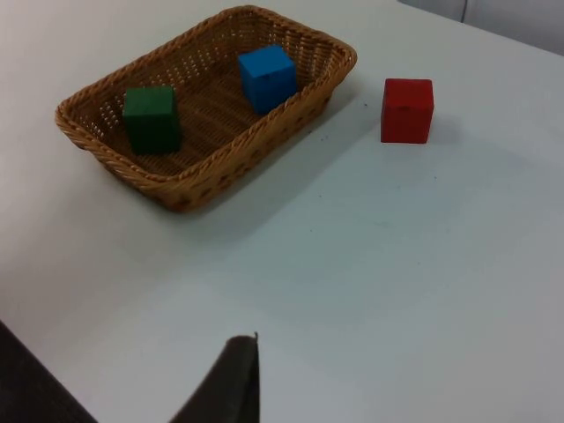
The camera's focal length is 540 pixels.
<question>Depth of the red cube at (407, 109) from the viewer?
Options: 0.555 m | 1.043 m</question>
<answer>0.555 m</answer>
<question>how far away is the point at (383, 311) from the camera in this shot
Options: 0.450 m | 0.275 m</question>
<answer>0.450 m</answer>
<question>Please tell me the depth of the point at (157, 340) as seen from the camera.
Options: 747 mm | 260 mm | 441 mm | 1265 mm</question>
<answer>441 mm</answer>
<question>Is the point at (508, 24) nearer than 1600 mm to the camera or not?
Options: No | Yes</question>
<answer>Yes</answer>
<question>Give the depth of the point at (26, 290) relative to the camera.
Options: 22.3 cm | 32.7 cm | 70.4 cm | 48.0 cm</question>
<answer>48.0 cm</answer>
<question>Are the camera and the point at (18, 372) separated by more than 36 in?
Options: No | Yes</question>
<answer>No</answer>
